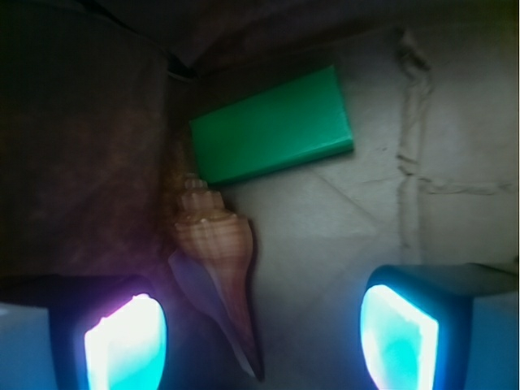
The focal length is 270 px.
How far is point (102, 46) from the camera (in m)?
0.082
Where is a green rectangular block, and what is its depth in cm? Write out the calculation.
Pixel: (293, 123)
Edges: (194, 147), (343, 107)
Size in pixels = sqrt((343 - 194)^2 + (147 - 107)^2) = 154 px
Physical size ≈ 6.1 cm
Distance = focal length * physical size / size in pixels = 270 * 6.1 / 154 = 10.7 cm
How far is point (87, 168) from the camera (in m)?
0.086
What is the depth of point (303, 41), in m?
0.109
